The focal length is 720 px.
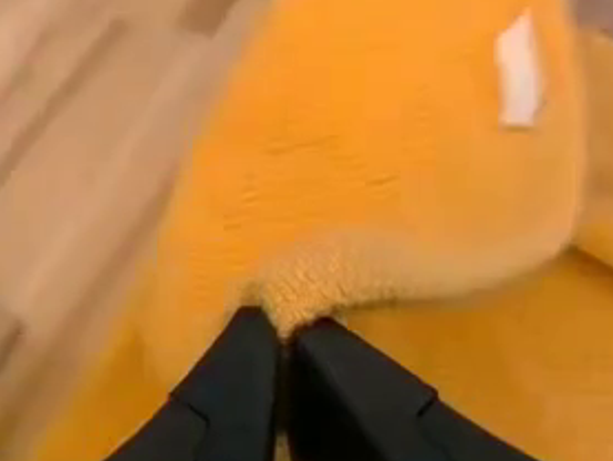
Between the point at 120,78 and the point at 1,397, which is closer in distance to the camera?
the point at 1,397

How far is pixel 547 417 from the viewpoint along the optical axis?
1.210 feet

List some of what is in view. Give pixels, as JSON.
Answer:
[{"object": "white label", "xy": [516, 67]}]

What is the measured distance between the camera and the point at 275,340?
93 millimetres

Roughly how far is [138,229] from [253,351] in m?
0.362

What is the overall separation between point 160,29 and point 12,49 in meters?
0.119

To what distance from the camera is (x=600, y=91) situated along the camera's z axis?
1.549 feet

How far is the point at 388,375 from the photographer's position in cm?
8.3

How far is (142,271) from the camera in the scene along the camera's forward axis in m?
0.419

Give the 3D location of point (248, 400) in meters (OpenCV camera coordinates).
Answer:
(-0.006, 0.017, 0.074)

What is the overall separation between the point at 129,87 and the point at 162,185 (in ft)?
0.306

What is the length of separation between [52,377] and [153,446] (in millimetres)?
354

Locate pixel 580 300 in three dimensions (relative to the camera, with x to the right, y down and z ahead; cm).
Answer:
(14.0, 3.6, 39.8)

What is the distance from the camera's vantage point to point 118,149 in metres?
0.471

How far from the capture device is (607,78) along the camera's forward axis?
18.80 inches

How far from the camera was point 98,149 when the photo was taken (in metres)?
0.472

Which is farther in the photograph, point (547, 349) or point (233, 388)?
point (547, 349)

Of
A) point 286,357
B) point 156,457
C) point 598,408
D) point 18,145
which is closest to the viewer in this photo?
point 156,457
